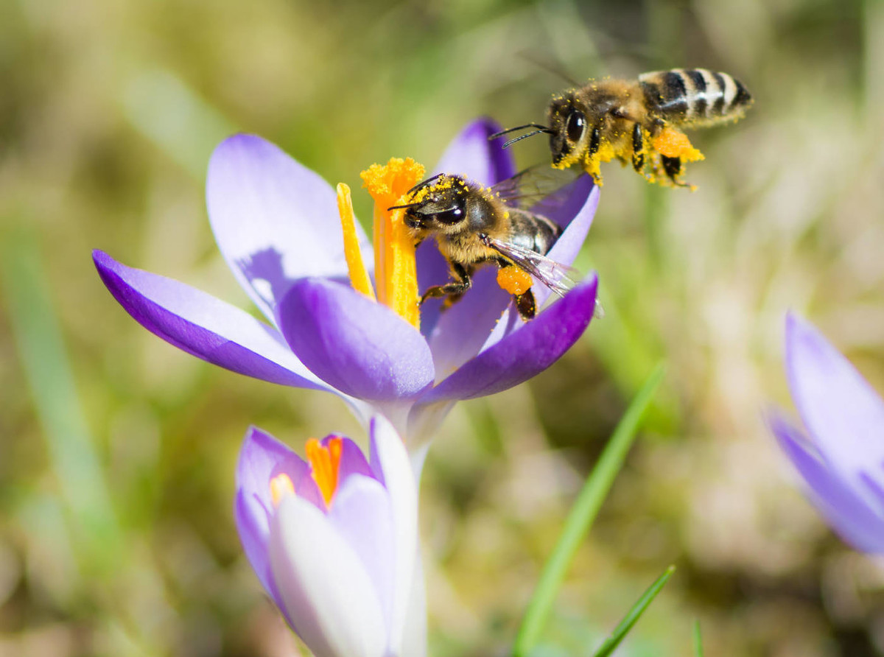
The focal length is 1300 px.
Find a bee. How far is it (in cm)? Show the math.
Pixel: (639, 121)
Edges: (490, 137), (751, 100)
Span in the image = √((751 - 490)² + (137 - 100)²) = 264 px
Real span ≈ 1.8 cm
Distance = focal length · real span / span in the image = 1300 · 1.8 / 264 = 8.9 cm
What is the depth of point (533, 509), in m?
0.114
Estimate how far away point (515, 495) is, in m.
0.115
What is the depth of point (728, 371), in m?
0.118
